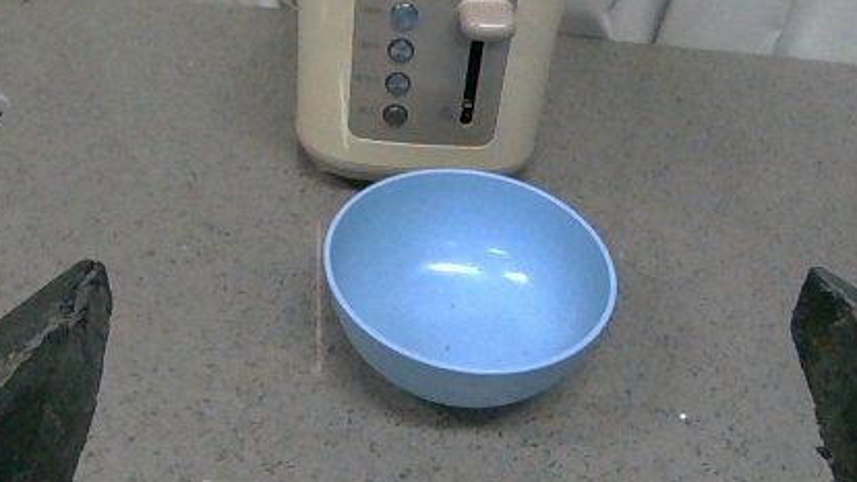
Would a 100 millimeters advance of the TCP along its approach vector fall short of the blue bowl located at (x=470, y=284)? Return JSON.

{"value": true}

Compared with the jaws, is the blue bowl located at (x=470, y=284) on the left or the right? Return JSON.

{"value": "right"}

